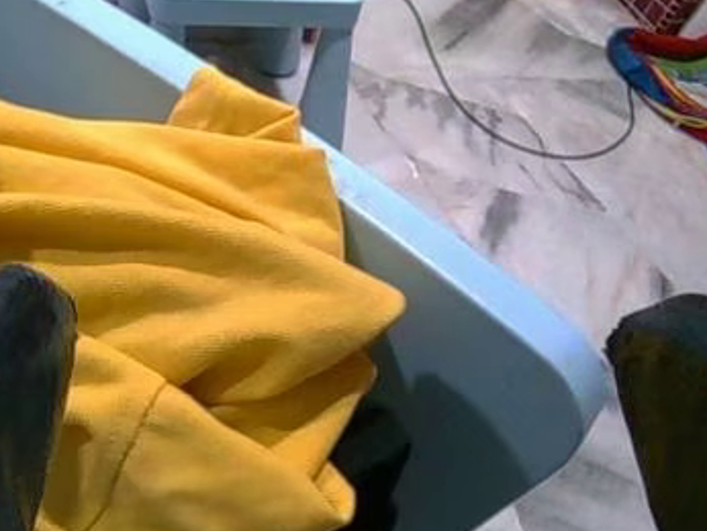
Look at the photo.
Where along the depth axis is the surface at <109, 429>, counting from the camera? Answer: 0.216 meters.
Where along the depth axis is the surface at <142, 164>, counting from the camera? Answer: 0.276 meters.
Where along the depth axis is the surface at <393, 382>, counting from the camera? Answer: 0.352 meters.
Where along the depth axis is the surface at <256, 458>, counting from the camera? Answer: 0.227 meters.
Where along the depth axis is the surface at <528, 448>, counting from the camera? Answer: 0.334 meters.
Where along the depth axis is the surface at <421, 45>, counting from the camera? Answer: 1.567 meters.
